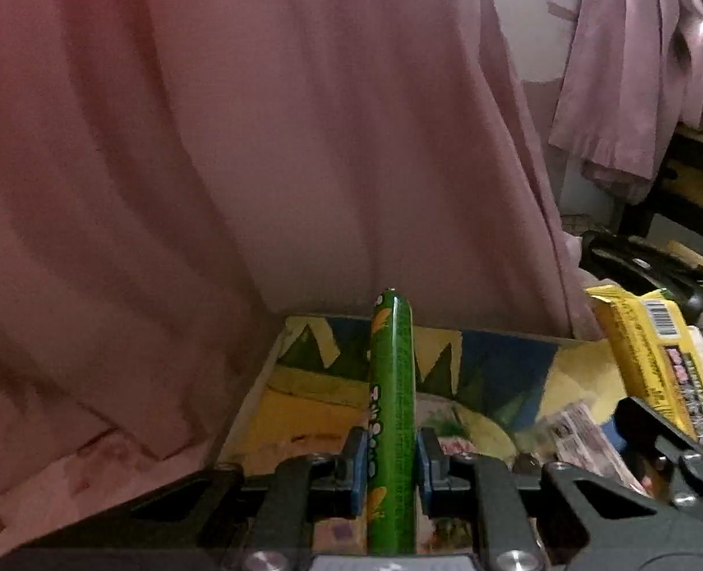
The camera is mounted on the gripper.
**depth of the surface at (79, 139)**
28.0 cm

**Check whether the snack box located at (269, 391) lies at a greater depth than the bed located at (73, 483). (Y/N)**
Y

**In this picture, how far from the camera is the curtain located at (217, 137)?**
28.7 cm

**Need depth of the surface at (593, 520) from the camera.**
5.9 cm

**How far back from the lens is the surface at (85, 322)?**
32.0 cm

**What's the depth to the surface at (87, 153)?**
28.9 cm

